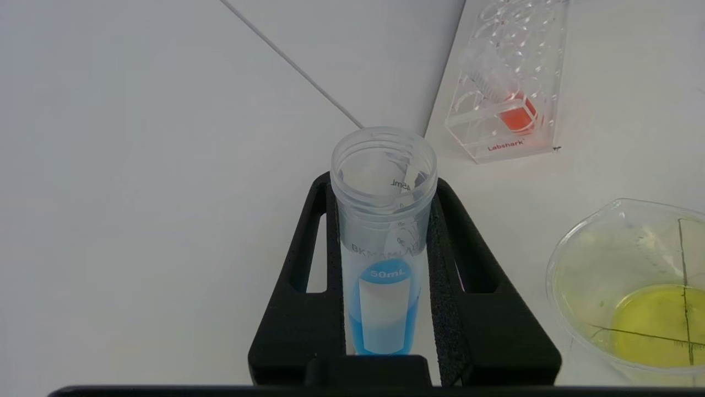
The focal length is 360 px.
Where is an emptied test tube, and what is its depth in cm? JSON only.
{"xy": [491, 75], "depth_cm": 32.4}
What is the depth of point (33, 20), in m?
0.246
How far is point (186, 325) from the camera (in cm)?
28.8
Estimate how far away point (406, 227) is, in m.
0.110
